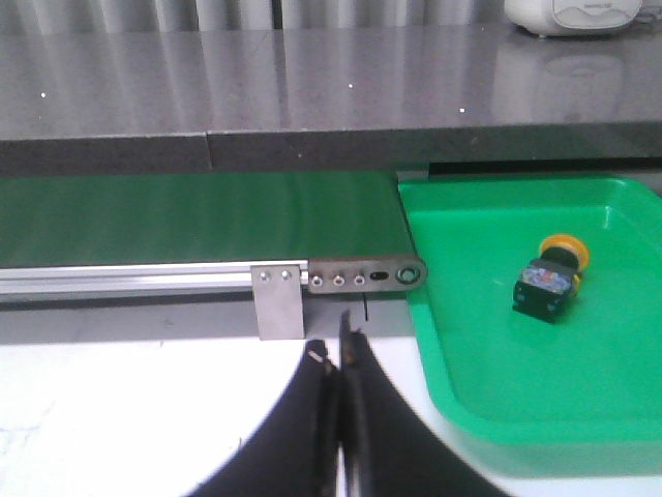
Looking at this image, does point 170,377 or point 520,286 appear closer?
point 170,377

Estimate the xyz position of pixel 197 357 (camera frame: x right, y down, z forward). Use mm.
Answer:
(-93, 86, 365)

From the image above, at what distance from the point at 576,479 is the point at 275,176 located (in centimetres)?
31.4

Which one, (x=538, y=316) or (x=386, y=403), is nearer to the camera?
(x=386, y=403)

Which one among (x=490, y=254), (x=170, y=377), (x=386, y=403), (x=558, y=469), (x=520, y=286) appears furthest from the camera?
(x=490, y=254)

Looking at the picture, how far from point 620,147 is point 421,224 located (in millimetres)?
206

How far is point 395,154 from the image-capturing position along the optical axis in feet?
1.673

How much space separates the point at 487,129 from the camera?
19.55 inches

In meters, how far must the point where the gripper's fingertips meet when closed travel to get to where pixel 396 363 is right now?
0.247

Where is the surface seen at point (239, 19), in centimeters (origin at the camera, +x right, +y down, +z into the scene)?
(-17.9, -44.1, 104.3)

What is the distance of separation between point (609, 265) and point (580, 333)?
4.15 inches

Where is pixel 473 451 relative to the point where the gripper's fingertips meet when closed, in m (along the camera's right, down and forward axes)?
(0.080, 0.091, 0.176)

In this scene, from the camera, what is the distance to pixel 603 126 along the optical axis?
0.494 metres

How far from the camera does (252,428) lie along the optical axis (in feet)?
1.027

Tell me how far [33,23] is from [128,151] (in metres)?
0.761

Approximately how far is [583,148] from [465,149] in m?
0.115

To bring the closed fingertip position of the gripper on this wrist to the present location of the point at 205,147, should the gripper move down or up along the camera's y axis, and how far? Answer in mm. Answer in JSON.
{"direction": "up", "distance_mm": 119}

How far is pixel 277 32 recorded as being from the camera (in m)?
1.004

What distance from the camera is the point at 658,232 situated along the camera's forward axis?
45.6 cm

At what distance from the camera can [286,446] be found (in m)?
0.072

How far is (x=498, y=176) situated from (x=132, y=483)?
42.8 cm

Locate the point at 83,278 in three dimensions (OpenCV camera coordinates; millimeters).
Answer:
(-167, 28, 351)

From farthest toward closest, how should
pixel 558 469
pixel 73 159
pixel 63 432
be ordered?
pixel 73 159 → pixel 63 432 → pixel 558 469

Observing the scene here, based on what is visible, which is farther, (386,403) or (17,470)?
(17,470)

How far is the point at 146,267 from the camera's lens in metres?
0.344

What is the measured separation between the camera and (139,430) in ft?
1.031

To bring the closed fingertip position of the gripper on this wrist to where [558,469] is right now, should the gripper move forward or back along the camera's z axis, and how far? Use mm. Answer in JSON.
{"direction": "forward", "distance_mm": 165}
